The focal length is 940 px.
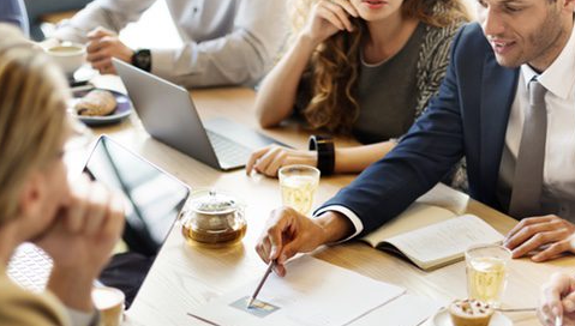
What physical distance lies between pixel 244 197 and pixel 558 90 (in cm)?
72

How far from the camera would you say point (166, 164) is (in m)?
2.22

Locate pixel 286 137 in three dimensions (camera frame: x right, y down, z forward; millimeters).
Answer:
(-3, -68, 2474)

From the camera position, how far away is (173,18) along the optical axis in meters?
3.27

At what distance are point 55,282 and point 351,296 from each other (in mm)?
567

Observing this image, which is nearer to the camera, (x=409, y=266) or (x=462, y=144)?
(x=409, y=266)

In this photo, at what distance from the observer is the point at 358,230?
184 centimetres

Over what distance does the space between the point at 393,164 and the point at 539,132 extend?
0.33m

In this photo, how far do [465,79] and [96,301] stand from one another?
1.13 metres

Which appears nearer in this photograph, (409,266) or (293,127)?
(409,266)

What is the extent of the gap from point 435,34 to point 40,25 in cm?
239

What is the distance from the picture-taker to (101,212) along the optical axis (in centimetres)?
119

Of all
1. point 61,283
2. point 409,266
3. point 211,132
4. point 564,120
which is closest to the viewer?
point 61,283

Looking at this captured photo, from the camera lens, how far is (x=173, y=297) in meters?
1.61

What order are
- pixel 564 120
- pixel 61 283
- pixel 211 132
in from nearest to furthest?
pixel 61 283, pixel 564 120, pixel 211 132

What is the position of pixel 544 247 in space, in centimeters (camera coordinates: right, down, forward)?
(48, 16, 180)

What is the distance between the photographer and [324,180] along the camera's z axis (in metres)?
2.20

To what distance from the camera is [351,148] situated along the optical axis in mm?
2312

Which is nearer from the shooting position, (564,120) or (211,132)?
(564,120)

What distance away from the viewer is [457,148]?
2.19 meters

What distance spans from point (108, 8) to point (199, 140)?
1.23 metres

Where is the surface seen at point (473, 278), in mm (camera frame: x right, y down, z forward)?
(311, 194, 1593)

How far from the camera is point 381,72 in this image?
2546 mm
